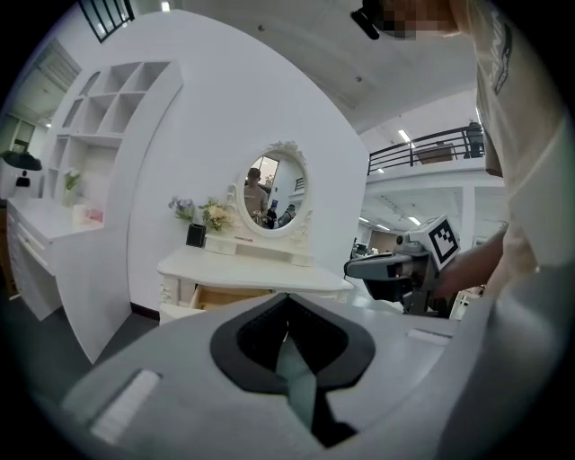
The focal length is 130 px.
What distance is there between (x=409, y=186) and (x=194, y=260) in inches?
161.98

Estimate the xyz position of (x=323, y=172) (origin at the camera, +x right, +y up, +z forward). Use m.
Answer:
(0.317, 0.492, 1.131)

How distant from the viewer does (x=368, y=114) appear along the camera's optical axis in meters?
3.548

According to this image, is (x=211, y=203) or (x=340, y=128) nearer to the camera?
(x=211, y=203)

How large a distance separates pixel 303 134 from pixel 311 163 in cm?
26.6

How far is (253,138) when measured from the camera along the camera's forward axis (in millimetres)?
879

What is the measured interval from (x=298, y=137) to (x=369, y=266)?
1.156 m

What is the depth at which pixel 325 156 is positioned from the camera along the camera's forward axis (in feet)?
3.698

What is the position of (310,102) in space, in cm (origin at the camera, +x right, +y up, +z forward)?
(21.4, 120.9, 101.7)

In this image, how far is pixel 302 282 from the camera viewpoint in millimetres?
674

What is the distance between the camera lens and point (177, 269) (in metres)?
0.440

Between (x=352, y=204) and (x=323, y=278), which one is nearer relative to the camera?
(x=323, y=278)

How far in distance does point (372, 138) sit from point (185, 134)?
614.6 centimetres

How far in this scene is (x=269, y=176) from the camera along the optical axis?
0.982 meters

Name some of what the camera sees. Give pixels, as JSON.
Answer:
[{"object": "oval mirror", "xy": [275, 194]}]

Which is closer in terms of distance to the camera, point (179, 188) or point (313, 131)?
point (179, 188)

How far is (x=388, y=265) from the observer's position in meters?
0.169

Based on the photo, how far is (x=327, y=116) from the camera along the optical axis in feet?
3.625
